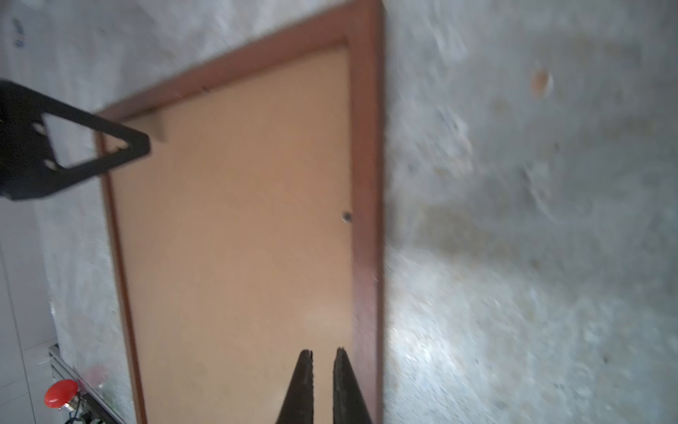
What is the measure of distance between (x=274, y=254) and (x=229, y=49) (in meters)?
0.153

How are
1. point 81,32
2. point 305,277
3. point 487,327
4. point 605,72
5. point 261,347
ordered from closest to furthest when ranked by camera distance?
point 605,72, point 487,327, point 305,277, point 261,347, point 81,32

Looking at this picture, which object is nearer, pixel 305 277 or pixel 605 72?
pixel 605 72

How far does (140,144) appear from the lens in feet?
0.695

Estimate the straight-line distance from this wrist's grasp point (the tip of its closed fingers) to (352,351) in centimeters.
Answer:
7.4

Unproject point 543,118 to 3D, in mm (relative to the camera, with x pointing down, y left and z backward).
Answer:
(-44, -93, -103)

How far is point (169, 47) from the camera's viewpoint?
218mm

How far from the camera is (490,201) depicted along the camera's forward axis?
11.6 centimetres

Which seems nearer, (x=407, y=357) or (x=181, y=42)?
(x=407, y=357)

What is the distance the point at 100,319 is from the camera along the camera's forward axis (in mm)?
390

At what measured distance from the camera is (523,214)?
11.0 cm

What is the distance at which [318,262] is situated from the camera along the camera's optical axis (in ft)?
0.533

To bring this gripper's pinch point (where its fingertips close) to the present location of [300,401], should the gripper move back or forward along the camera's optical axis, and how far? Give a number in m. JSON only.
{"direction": "back", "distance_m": 0.027}

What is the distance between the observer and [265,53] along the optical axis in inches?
6.04

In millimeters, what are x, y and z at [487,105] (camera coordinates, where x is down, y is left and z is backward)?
(-53, -75, -111)

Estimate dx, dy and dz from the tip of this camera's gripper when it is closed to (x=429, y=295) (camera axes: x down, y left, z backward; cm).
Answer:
(-1.4, -5.9, -4.1)

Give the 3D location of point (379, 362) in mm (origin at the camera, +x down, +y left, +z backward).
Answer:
(83, -34, -155)

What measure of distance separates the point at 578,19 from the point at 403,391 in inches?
7.47

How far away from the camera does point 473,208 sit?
0.392ft

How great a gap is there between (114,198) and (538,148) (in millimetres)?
399

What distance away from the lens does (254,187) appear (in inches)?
7.09

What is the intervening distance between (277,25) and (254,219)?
0.417 ft

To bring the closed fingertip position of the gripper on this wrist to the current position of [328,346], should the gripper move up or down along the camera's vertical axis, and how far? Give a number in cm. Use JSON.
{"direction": "down", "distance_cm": 2.9}

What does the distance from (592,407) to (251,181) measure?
221 millimetres

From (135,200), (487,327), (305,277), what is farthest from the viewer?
(135,200)

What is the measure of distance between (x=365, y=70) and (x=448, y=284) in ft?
0.389

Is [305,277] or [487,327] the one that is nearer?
[487,327]
